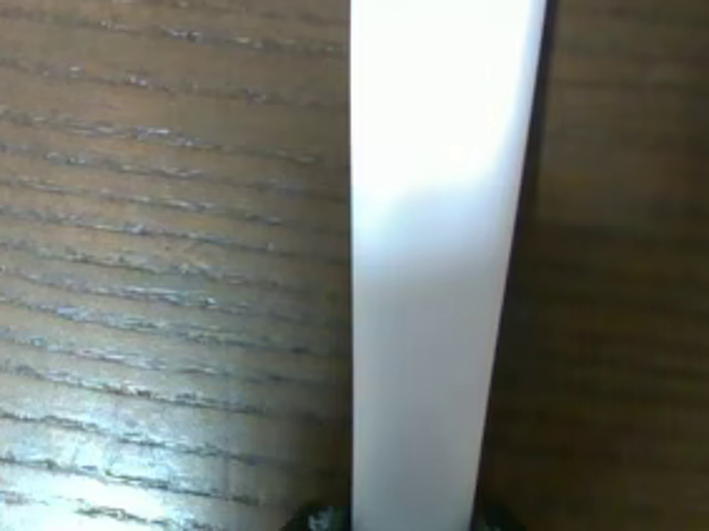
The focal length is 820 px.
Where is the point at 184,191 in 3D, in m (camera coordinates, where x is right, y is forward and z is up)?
(-0.020, 0.099, 0.009)

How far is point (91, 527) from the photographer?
0.102m

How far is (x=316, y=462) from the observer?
3.90 inches

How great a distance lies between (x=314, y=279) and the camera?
0.098 meters

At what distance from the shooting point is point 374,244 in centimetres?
9.4

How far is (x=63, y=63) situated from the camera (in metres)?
0.099

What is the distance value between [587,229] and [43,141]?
6.6 cm

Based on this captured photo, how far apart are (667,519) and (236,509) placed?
0.171 ft

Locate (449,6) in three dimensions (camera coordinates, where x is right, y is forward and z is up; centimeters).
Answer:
(1.1, 9.2, 2.9)

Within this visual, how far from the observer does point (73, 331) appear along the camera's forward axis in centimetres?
10.1

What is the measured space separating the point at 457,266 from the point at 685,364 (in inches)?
1.18

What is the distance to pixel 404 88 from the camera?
0.093 m

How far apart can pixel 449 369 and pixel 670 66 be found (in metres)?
0.044

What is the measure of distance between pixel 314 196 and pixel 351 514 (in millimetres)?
38

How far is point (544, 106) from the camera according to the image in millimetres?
95

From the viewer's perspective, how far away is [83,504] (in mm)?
102

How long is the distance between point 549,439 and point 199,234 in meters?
0.049

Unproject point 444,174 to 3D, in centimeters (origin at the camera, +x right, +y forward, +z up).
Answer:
(1.0, 9.3, 1.0)
